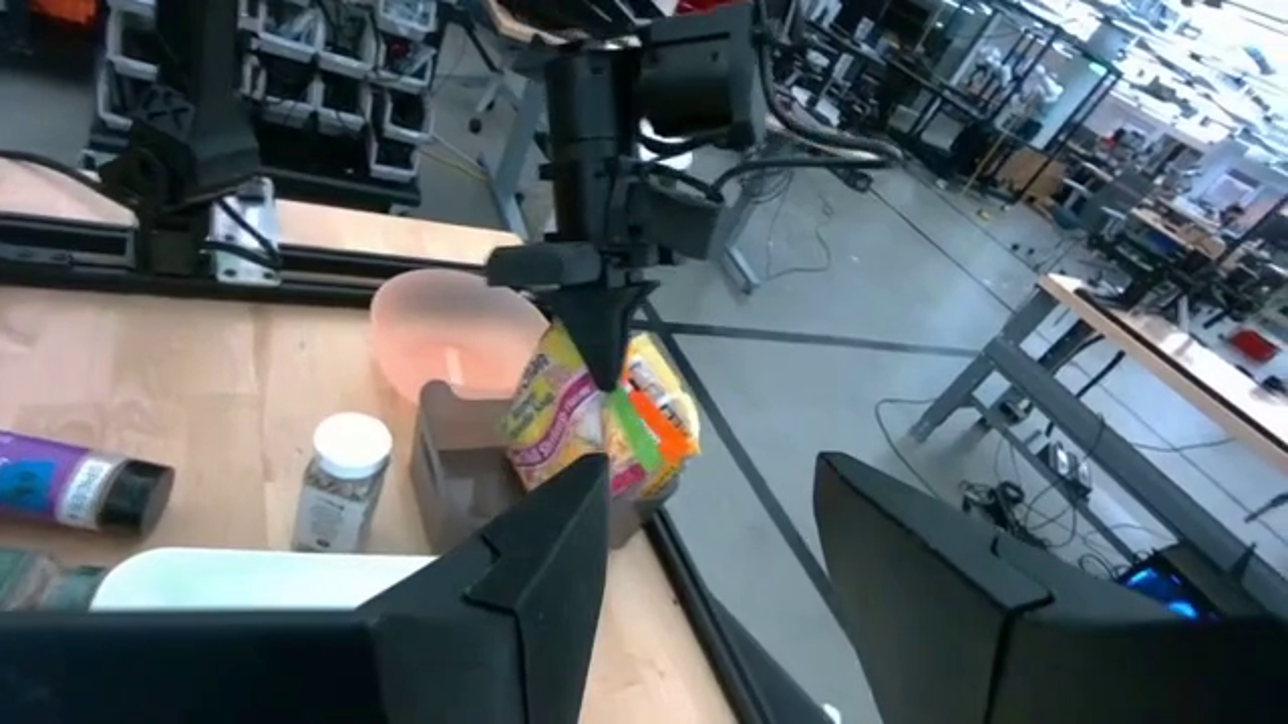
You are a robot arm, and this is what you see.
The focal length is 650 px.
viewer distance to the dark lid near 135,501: 0.39 meters.
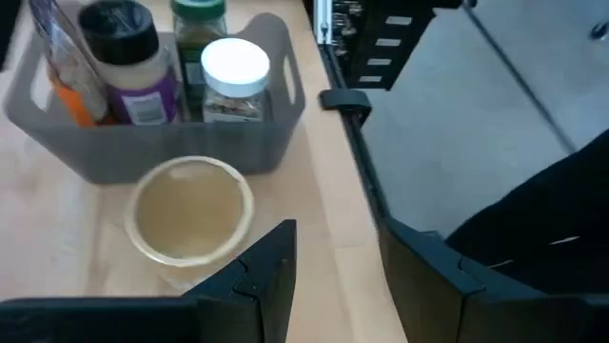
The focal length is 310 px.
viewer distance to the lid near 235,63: 0.20 meters.
